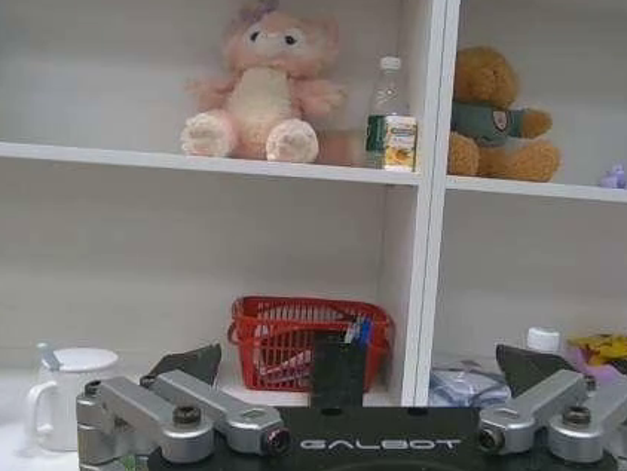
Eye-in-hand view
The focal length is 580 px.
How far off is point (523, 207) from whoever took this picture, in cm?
106.2 cm
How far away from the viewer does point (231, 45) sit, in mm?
934 mm
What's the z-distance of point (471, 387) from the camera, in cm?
83.7 cm
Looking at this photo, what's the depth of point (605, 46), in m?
1.050 m
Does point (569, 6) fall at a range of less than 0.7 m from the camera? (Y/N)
N
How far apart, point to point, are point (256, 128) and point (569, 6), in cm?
60.9 cm
